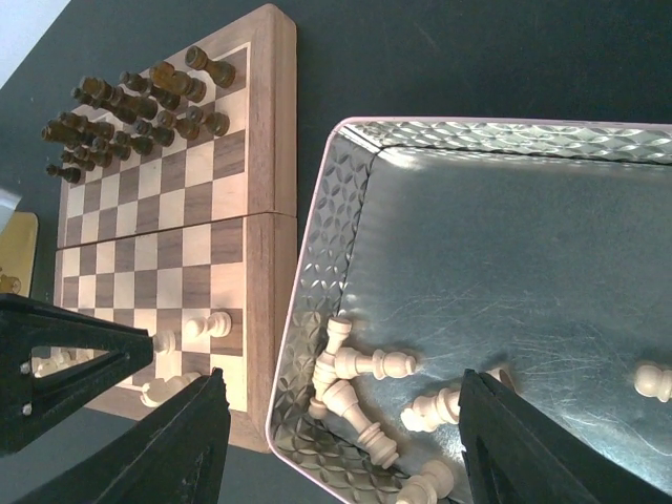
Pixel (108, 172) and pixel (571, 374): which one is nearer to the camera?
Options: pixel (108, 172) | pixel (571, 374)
pixel (571, 374)
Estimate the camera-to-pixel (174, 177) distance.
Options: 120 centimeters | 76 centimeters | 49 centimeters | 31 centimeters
31 centimeters
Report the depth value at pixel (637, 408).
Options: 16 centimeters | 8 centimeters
16 centimeters
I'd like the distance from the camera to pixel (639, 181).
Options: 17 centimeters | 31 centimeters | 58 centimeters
17 centimeters
